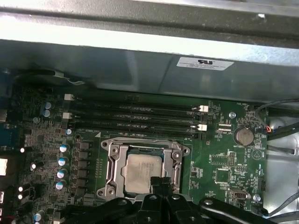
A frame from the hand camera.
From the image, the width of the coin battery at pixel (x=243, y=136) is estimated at 2.2 cm.
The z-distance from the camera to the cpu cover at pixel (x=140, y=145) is 21.3 cm.
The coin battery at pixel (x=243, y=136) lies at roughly 21.2 cm from the camera.
